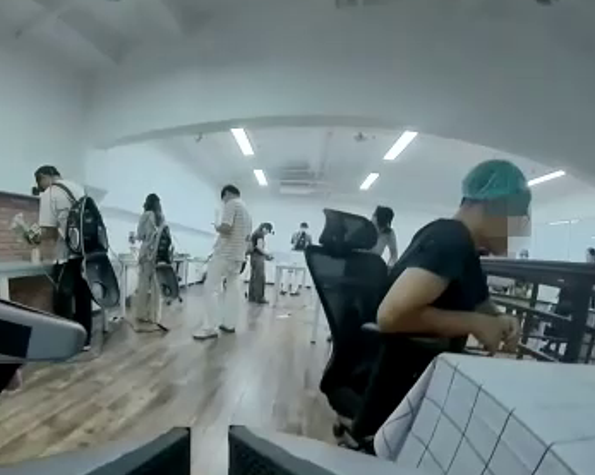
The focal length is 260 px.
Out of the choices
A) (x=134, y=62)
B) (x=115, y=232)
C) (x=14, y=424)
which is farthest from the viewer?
(x=115, y=232)

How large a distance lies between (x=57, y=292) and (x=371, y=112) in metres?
3.016

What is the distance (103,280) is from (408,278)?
6.447 ft

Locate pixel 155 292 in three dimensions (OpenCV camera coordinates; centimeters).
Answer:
(-168.6, 62.0, 273.8)

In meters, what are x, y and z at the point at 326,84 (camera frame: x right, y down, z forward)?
(0.321, -1.381, 2.386)

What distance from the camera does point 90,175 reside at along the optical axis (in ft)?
8.062

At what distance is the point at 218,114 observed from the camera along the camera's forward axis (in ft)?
7.818

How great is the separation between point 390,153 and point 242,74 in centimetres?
304.7

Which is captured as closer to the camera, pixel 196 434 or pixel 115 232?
pixel 196 434

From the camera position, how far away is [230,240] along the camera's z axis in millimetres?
2587

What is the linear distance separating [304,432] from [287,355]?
1.080 meters

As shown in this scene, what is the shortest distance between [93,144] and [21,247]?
146.1 cm

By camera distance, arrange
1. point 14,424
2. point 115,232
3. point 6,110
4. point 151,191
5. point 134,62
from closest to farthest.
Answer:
point 14,424 → point 6,110 → point 134,62 → point 115,232 → point 151,191

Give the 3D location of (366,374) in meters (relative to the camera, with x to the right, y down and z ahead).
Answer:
(0.255, 0.443, 0.825)

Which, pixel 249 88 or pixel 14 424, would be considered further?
pixel 249 88

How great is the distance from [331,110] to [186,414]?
2597mm

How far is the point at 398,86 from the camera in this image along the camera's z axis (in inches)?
93.84

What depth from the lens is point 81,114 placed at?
7.527 ft

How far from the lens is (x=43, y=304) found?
1.755m

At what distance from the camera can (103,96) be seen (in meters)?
2.394

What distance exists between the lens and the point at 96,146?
8.031 feet

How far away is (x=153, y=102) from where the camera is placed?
7.819 feet

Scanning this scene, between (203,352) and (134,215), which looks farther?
(134,215)
